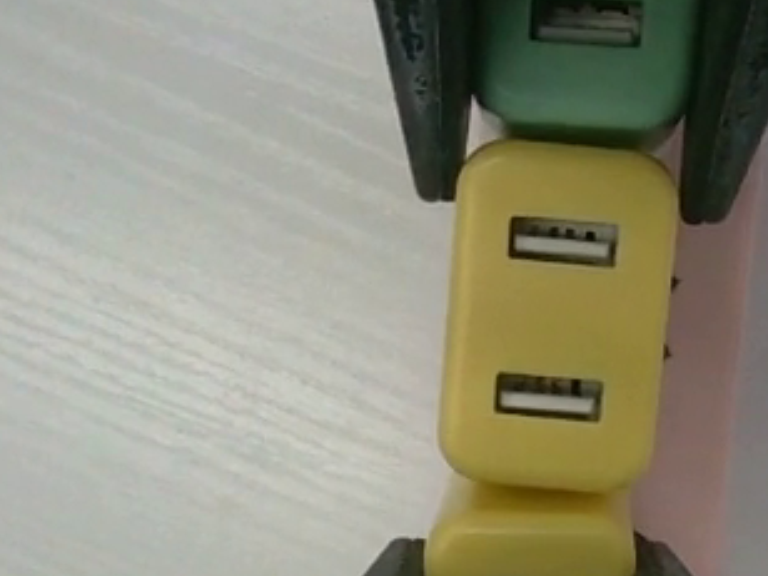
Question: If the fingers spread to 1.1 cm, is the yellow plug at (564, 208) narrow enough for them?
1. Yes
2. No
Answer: 2

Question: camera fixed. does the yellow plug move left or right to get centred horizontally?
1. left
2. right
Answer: 1

